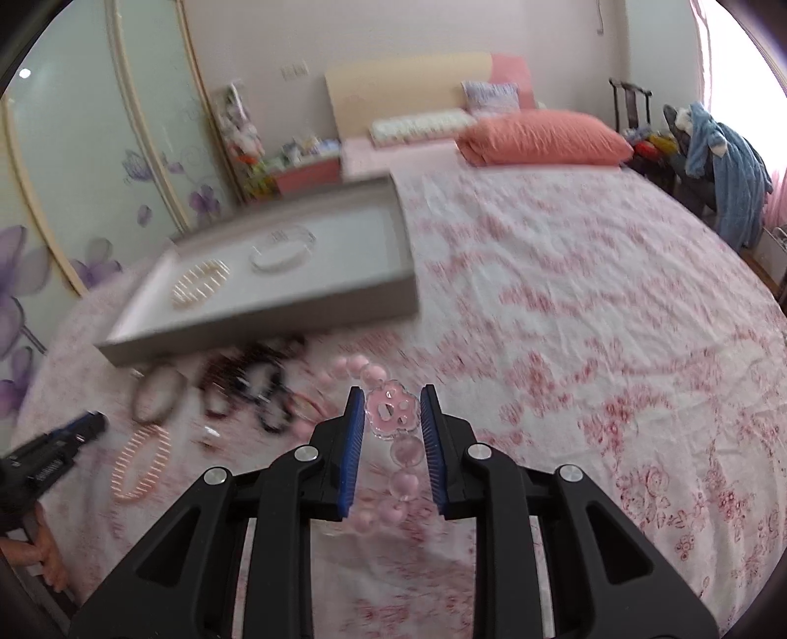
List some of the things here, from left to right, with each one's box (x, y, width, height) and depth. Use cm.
1. gray box: [95, 176, 324, 190], 24.5 cm
2. brown bracelet: [197, 355, 41, 65], 18.6 cm
3. clear bangle bracelet: [249, 226, 67, 47], 29.4 cm
4. white patterned pillow: [370, 109, 106, 38], 150.2 cm
5. coral pillow: [457, 110, 176, 56], 89.8 cm
6. white patterned pillow: [462, 81, 58, 36], 159.6 cm

